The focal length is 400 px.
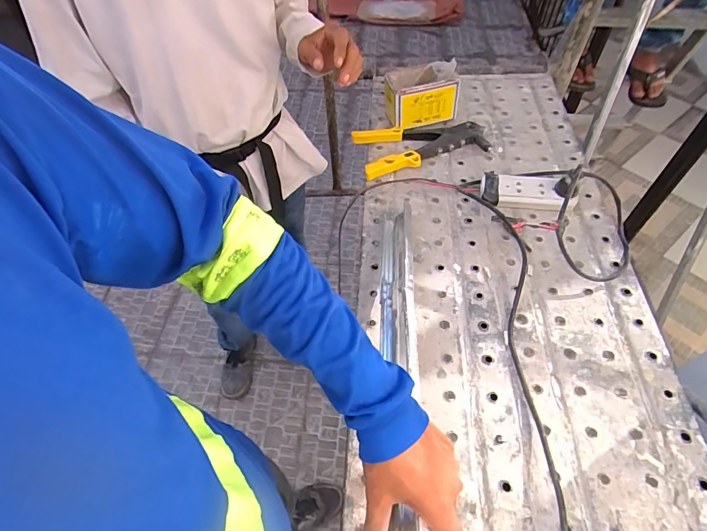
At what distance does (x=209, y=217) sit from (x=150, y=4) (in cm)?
43.4

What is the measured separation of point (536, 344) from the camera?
1.789 ft

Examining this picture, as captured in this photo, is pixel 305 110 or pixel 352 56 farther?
pixel 305 110

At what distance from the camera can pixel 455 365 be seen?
20.89 inches

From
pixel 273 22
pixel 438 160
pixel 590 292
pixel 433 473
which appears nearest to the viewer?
pixel 433 473

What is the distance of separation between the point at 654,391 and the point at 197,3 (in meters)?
0.80

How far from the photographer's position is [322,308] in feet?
1.14

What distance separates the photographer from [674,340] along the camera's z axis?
5.027 ft

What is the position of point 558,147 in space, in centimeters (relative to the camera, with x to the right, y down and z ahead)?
(40.5, -23.3, 79.4)

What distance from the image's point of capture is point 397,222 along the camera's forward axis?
691 millimetres

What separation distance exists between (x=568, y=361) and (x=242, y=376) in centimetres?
120.5

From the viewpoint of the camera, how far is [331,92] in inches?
41.71

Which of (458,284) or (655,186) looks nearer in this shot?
(458,284)

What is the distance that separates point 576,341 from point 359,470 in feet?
1.09

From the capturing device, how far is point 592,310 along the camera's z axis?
0.57 metres

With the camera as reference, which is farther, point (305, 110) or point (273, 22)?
point (305, 110)

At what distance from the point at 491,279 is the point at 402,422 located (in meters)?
0.34

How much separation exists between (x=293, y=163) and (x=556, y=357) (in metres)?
0.63

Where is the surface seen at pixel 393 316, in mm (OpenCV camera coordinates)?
(56, 72, 568)

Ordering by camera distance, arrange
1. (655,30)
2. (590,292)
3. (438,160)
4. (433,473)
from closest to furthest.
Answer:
(433,473)
(590,292)
(438,160)
(655,30)

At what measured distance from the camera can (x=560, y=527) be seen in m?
0.42

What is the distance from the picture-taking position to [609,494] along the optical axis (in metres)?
0.43

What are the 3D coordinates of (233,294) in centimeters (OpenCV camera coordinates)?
(-10.5, 2.6, 35.1)
